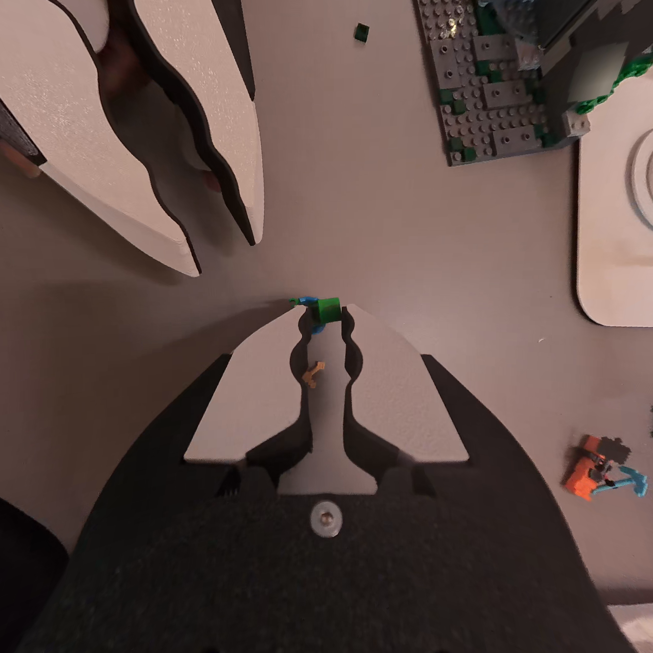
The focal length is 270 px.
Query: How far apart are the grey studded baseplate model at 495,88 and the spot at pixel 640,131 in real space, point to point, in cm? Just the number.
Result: 12.7
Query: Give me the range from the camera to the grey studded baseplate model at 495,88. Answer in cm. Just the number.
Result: 18.8
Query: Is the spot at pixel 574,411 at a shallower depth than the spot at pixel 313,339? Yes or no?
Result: no
